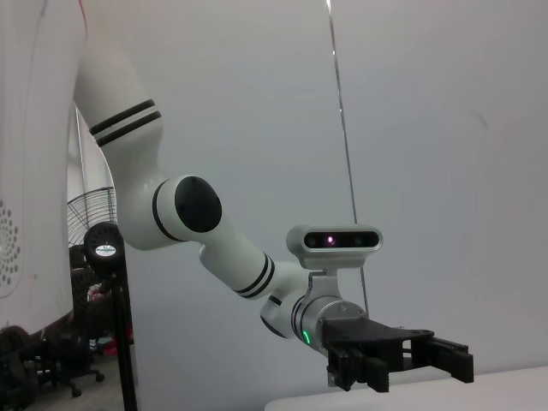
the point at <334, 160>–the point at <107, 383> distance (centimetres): 215.2
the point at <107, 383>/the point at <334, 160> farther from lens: point at <107, 383>
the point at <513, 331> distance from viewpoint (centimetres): 87.0
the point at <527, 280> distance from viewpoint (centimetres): 87.2
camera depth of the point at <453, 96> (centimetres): 88.1
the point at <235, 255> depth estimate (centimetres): 58.2
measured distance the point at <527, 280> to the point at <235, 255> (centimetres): 55.0
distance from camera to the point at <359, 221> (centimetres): 88.3
